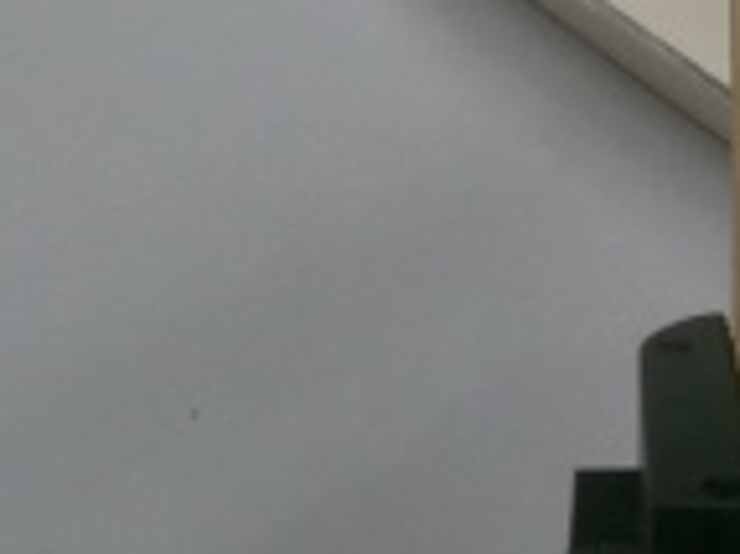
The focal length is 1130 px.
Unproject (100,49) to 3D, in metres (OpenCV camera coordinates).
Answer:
(-0.046, -0.041, 0.221)

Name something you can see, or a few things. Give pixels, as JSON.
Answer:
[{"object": "skewer", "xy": [737, 38]}]

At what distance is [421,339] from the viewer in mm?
171

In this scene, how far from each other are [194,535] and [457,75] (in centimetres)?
9.4

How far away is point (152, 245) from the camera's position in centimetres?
19.0

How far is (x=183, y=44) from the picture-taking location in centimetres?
21.9

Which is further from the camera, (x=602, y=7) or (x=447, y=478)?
(x=602, y=7)

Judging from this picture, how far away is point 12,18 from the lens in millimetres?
230

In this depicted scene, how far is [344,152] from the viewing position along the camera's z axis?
0.197m

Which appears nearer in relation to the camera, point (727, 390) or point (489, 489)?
point (727, 390)

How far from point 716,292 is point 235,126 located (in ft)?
0.288

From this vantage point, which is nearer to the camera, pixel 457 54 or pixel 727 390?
pixel 727 390

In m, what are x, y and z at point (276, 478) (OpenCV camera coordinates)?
(-0.012, 0.028, 0.160)

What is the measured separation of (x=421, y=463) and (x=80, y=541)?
4.6 centimetres

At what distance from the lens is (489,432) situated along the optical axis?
0.521 ft

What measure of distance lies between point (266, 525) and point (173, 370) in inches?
1.20

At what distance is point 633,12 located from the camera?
207 millimetres

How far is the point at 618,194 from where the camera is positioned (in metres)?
0.182
